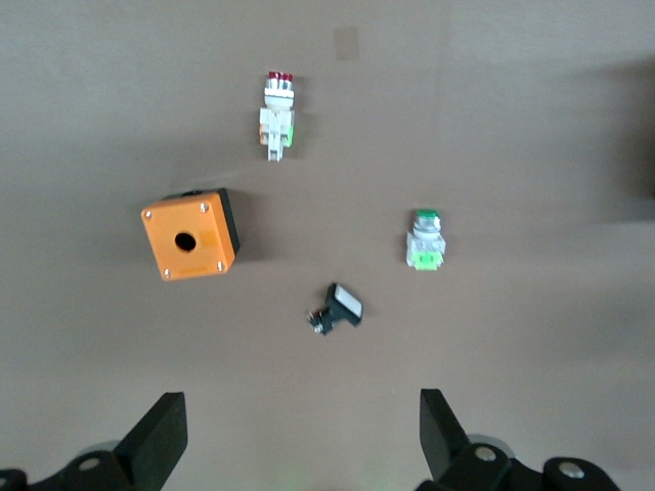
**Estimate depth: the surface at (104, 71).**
Roughly 40 cm.

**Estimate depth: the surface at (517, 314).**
Roughly 50 cm.

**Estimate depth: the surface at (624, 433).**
Roughly 57 cm.

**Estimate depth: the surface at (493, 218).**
Roughly 46 cm.

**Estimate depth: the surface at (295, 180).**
Roughly 44 cm.

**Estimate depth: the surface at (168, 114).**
Roughly 41 cm.

